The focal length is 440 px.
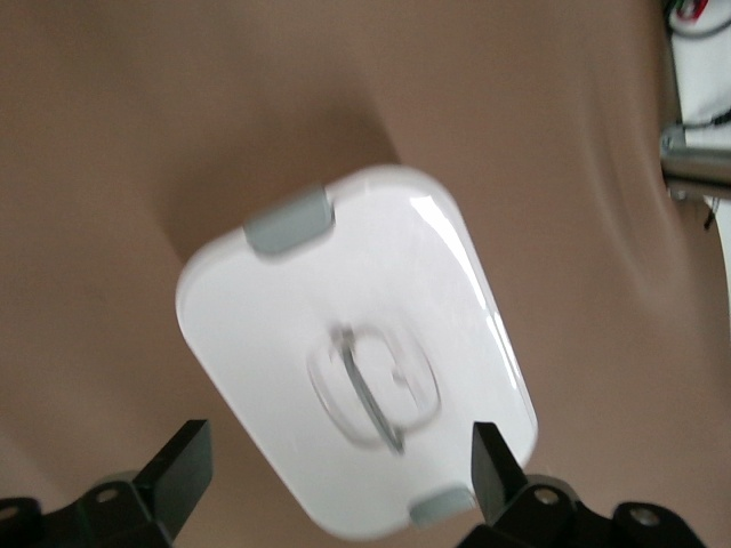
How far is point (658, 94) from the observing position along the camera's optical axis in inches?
18.78

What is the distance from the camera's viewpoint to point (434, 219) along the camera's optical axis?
1.095 feet

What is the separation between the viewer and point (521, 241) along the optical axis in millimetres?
515

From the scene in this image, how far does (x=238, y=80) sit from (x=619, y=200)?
0.440 m

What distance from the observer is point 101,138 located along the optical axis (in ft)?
1.414

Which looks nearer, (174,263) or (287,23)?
(287,23)

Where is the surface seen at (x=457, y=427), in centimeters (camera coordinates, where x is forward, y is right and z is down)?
(40.3, 8.1, 13.6)

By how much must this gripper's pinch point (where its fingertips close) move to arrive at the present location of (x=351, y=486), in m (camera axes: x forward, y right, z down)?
(0.247, -0.006, 0.132)

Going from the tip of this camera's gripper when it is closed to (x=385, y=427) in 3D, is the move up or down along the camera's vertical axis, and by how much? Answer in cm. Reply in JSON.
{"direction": "down", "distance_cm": 6.7}

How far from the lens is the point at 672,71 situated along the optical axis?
47.3cm

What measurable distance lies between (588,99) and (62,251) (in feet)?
1.909

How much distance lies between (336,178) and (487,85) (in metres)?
0.183

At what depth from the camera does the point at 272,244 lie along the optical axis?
32.4 centimetres

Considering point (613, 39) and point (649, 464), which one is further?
point (649, 464)

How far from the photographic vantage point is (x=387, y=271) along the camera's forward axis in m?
0.345

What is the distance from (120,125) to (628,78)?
1.723 ft

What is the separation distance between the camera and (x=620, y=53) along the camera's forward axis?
18.05 inches

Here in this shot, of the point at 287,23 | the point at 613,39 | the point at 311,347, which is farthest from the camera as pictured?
the point at 613,39

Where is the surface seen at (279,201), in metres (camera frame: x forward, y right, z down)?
(0.470, -0.095, -0.082)

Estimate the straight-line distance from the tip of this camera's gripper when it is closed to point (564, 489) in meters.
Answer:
0.082

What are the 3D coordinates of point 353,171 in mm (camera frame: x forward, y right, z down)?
(468, -16, -113)

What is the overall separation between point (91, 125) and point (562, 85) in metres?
0.477

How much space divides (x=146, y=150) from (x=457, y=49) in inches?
12.85

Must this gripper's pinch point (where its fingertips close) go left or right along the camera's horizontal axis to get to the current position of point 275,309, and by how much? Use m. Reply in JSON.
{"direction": "left", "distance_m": 0.062}

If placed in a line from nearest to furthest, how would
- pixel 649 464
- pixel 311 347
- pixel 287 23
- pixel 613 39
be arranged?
1. pixel 311 347
2. pixel 287 23
3. pixel 613 39
4. pixel 649 464

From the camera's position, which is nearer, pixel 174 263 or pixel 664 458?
pixel 174 263

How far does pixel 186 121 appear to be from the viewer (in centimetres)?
43.4
